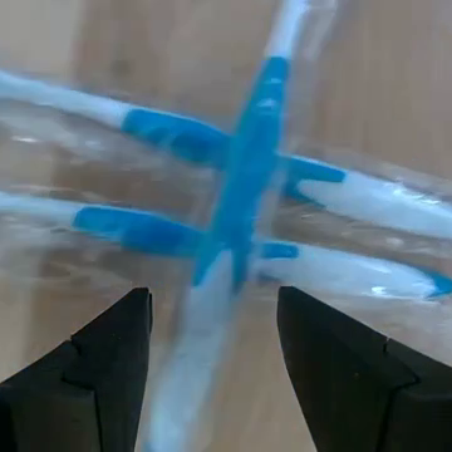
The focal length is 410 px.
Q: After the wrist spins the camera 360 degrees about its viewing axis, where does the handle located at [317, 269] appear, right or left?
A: Right.
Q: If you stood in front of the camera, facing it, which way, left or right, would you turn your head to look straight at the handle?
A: Left.
